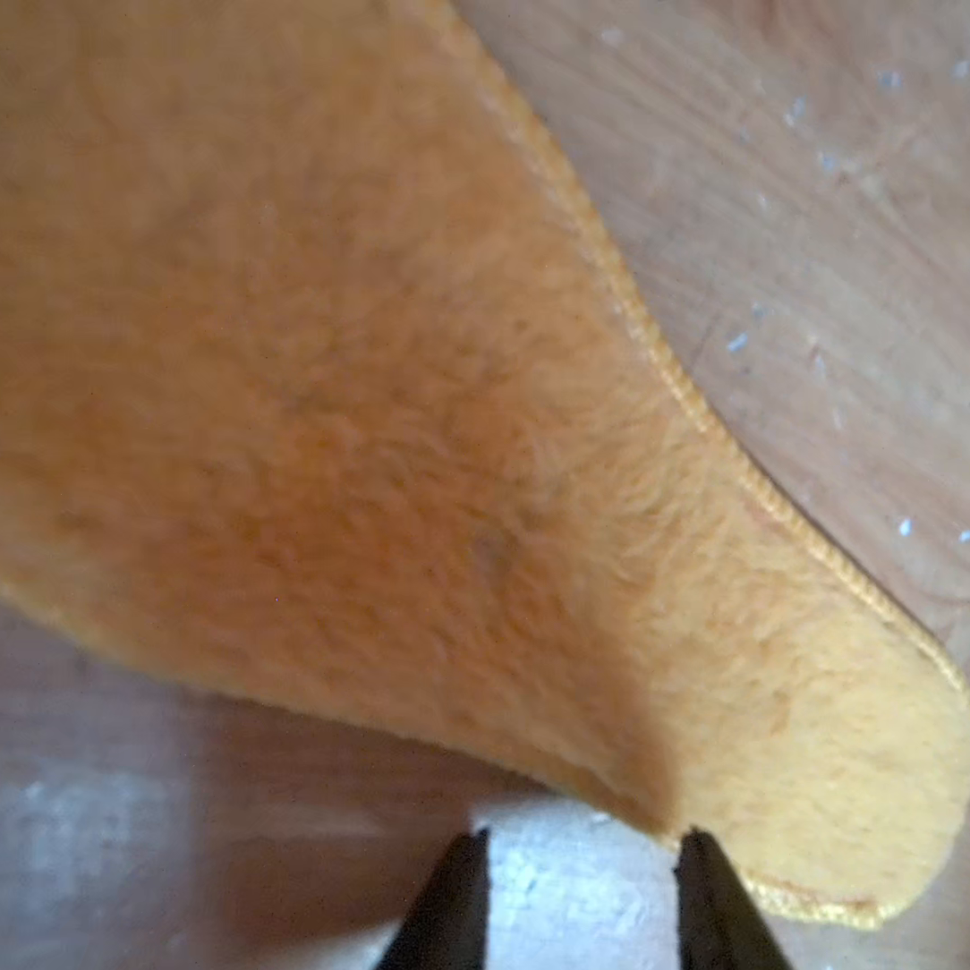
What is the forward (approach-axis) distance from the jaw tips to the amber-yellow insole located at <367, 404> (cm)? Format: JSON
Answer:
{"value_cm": 1.5}
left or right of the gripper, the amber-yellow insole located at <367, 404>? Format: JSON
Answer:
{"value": "left"}
